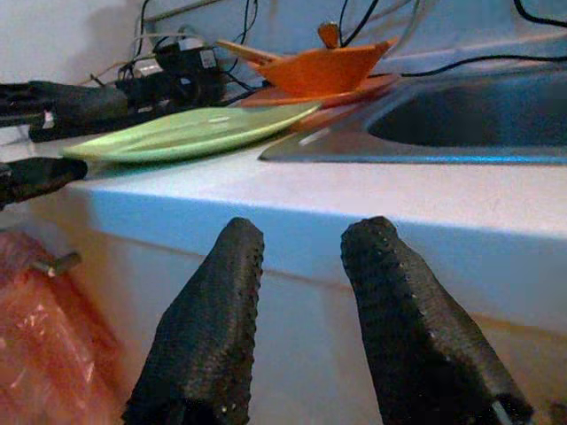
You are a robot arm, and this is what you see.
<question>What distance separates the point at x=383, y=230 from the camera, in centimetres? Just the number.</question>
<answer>8.9</answer>
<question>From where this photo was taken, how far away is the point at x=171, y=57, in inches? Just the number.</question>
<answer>28.6</answer>
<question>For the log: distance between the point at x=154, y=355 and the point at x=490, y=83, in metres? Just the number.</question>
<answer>0.529</answer>
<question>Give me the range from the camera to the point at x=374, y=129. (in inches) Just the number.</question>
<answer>13.3</answer>
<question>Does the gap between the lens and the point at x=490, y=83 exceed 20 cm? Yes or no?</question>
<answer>yes</answer>
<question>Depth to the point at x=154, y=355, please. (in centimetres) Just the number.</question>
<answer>6.3</answer>
